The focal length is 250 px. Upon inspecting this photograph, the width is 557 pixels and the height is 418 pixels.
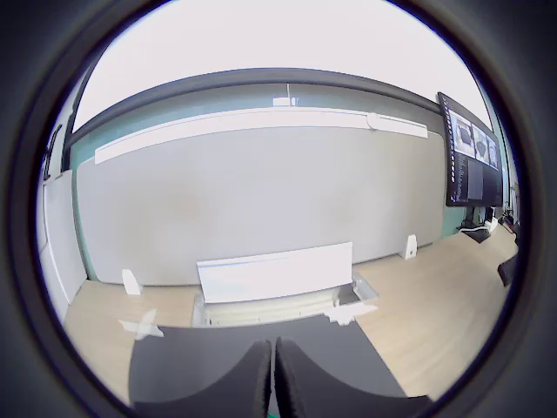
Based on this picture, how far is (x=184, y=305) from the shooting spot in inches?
16.38

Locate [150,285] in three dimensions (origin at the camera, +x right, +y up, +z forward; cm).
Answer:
(-29.8, -15.8, 45.7)

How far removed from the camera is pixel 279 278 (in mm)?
474

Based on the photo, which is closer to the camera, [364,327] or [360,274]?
[364,327]

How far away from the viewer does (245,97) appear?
39.2 centimetres

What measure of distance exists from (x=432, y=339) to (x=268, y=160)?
1.420 feet

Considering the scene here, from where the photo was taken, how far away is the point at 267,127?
39.7 cm

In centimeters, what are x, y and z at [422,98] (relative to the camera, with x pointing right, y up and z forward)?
(36.1, 30.0, 42.7)

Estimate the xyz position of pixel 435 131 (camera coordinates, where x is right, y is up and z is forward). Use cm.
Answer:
(41.4, 22.6, 47.1)

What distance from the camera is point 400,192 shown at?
0.490m

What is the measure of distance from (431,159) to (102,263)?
0.861 metres

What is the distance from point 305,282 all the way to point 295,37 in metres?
0.518

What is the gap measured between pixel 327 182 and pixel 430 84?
1.538 ft

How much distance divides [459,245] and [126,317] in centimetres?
91.4

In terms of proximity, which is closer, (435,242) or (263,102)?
(263,102)

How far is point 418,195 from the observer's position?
0.505m

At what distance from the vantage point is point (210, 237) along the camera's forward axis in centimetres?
44.0

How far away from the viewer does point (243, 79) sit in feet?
1.172

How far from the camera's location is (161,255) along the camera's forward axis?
1.421 ft

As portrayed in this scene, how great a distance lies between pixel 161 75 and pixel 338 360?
1.904ft

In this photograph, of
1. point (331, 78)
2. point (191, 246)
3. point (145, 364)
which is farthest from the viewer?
point (191, 246)

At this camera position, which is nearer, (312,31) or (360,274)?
(312,31)

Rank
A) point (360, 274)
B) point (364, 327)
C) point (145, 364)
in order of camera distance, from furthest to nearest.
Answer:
point (360, 274) → point (364, 327) → point (145, 364)
